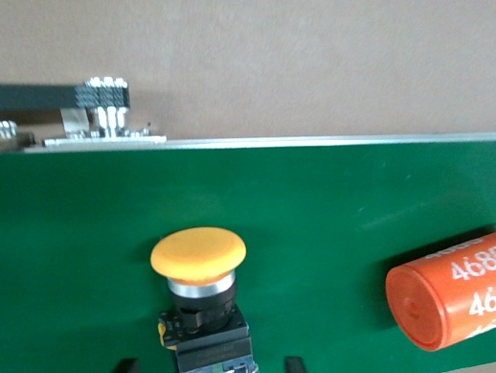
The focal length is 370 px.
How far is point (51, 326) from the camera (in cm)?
16.7
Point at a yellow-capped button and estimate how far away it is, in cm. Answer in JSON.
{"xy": [197, 256], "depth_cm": 15.2}
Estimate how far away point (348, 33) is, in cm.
22.6
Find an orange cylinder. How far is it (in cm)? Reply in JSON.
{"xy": [465, 290], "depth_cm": 17.2}
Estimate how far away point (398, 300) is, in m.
0.193
